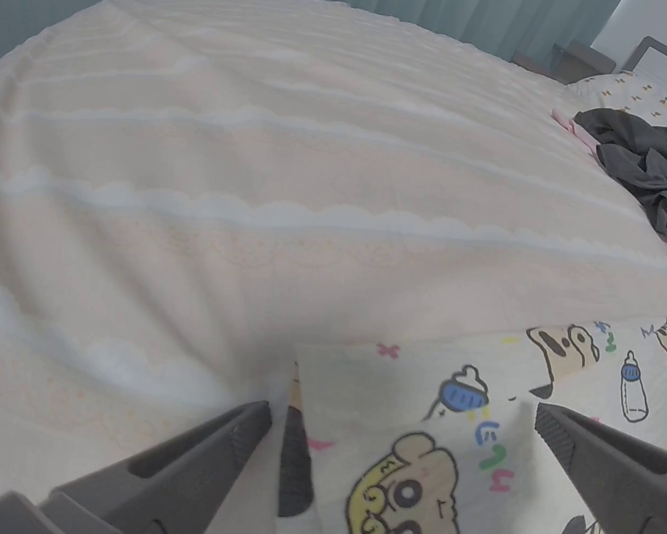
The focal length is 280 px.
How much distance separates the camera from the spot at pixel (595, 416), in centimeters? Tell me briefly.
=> The distance from the camera to the spot at pixel (595, 416) is 7.7 cm.
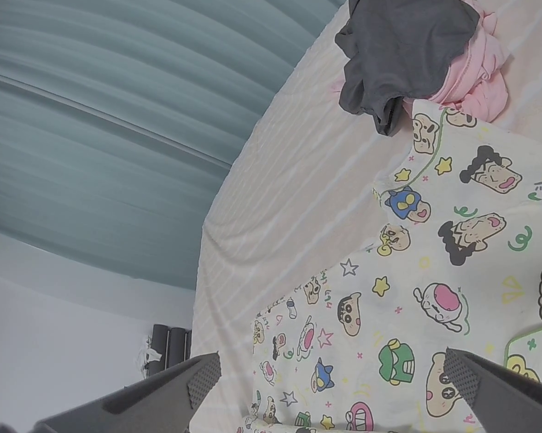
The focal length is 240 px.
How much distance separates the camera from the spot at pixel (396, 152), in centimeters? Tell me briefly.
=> The distance from the camera to the spot at pixel (396, 152) is 28.8 cm.
